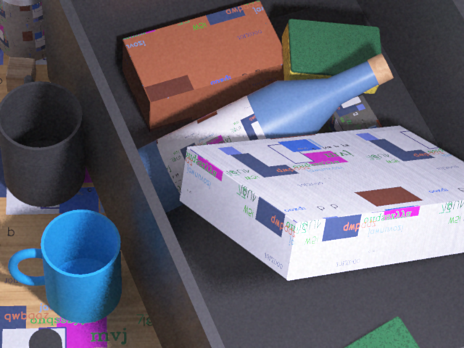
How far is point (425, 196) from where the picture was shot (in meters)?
1.631

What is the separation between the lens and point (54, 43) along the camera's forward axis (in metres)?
1.833

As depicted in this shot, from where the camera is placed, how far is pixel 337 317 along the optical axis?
5.833 feet

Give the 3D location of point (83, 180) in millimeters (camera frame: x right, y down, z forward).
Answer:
(-166, 7, 1863)

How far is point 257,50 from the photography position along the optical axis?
1.897 metres

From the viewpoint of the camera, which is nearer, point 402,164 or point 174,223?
point 402,164

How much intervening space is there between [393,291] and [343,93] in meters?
0.221

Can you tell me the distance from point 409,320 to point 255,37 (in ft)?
1.235

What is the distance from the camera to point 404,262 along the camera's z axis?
1.820m

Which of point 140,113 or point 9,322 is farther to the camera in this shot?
point 140,113

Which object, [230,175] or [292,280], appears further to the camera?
[292,280]

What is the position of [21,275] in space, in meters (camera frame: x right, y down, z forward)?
(-0.222, 0.107, 1.751)

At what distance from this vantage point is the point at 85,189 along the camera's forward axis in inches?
73.25

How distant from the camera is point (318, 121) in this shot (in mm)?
1785

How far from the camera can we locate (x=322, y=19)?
200.9 centimetres

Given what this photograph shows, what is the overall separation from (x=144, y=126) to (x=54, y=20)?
184mm

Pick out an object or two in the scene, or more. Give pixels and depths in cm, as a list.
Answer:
- cube (19, 71): 191.2 cm
- mug (40, 127): 186.9 cm

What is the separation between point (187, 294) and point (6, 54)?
1.759ft
